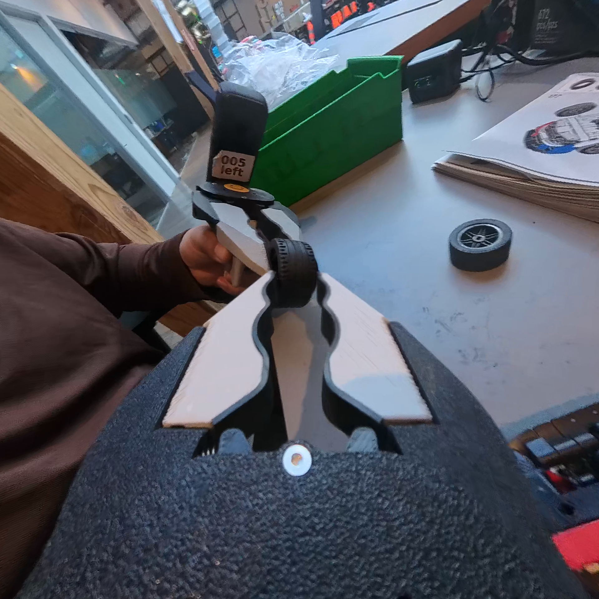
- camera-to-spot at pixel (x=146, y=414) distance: 2.5 inches
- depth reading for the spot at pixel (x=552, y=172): 8.3 inches
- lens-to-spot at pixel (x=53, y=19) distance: 133.1 inches
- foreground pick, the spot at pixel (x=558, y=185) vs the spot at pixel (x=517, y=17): the spot at pixel (x=558, y=185)
